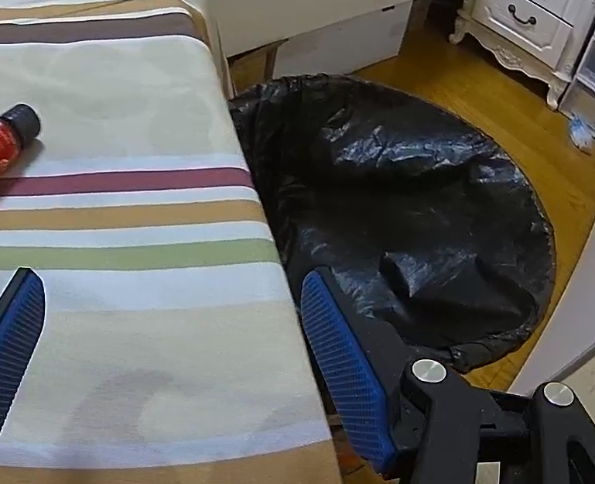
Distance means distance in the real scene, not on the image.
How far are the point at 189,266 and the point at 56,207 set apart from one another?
63 millimetres

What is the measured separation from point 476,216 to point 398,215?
73mm

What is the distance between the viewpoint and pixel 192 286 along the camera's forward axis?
0.178 metres

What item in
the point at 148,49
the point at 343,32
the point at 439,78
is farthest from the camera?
the point at 439,78

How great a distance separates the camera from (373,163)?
42.4 cm

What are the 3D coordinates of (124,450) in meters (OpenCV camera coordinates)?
(-0.050, 0.068, 0.135)

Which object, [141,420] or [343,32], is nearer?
[141,420]

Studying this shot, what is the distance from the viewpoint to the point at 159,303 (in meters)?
0.170

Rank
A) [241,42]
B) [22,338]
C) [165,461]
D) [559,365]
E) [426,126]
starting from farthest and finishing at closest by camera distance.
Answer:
[241,42]
[559,365]
[426,126]
[165,461]
[22,338]

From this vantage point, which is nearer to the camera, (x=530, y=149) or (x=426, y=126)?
(x=426, y=126)

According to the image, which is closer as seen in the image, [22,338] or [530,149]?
[22,338]

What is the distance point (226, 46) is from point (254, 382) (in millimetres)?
923

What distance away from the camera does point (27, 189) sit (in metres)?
0.183

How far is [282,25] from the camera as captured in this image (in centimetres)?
104.0

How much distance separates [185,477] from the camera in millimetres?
136

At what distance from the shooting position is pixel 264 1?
93.8 centimetres

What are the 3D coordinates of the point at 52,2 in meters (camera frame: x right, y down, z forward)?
(-0.178, -0.177, 0.287)

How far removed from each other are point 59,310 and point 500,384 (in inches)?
37.53

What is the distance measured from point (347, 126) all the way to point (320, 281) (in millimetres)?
333

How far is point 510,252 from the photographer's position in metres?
0.370

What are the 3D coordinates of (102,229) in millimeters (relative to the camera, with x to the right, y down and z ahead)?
(-78, -4, 182)

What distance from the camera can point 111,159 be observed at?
8.12 inches

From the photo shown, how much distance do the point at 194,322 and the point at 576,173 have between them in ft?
5.297
